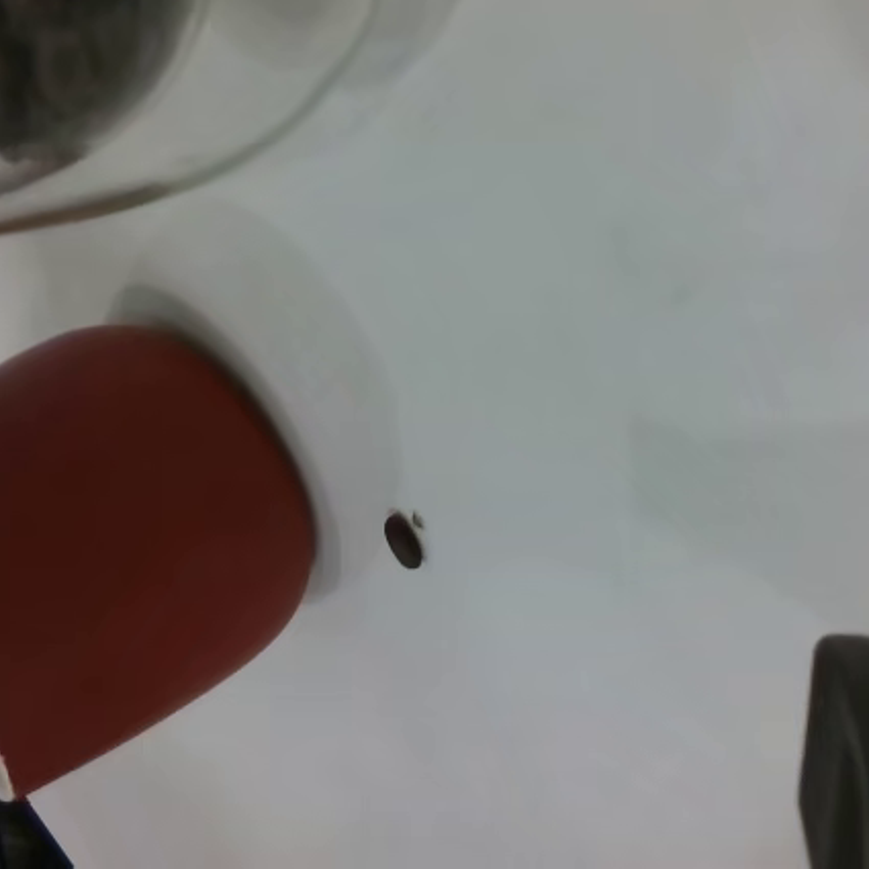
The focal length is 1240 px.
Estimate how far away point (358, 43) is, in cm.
21.0
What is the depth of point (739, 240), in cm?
17.4
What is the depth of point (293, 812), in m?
0.44
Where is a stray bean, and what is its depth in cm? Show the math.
Position in the image: (405, 540)
Edge pixels: (390, 515), (416, 567)
Size in pixels = sqrt((416 - 390)**2 + (567 - 515)**2) = 58 px
Actual size ~ 1.4 cm
Distance = focal length * actual size / size in pixels = 1240 * 1.4 / 58 = 29.9 cm
